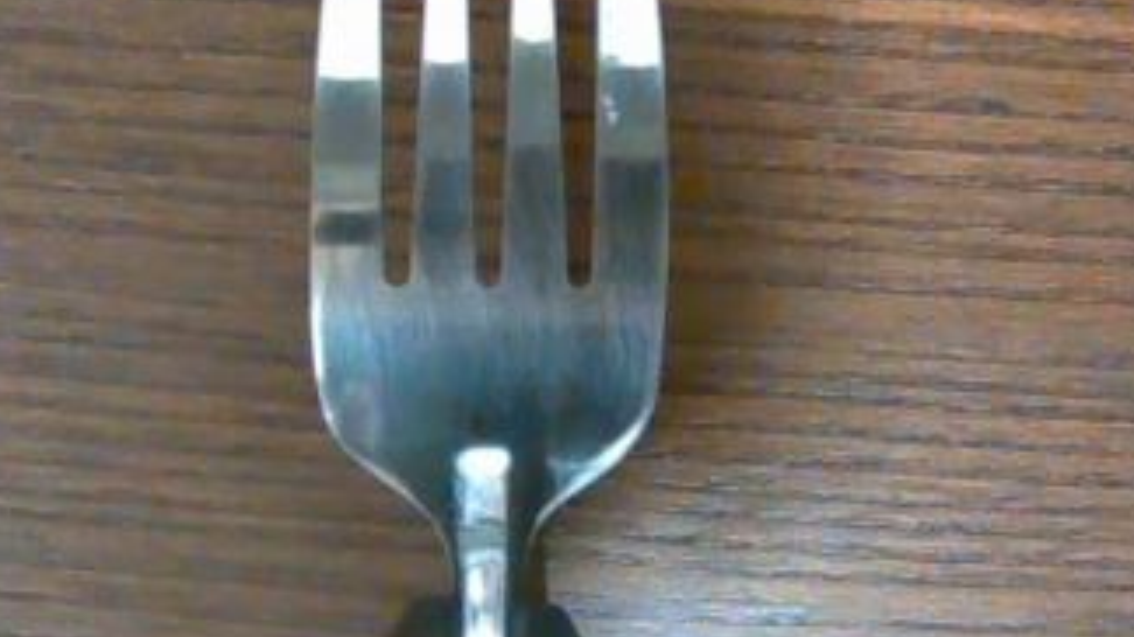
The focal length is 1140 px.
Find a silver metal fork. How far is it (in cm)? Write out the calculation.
Location: (481, 379)
Opposite edges: (313, 311), (663, 311)
Size in pixels = 663 − 313 = 350 px
Actual size ≈ 2.8 cm
Distance from the camera = focal length × actual size ÷ size in pixels = 1140 × 2.8 ÷ 350 = 9.1 cm
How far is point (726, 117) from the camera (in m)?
0.095
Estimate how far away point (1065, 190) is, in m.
0.096
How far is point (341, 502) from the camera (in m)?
0.097
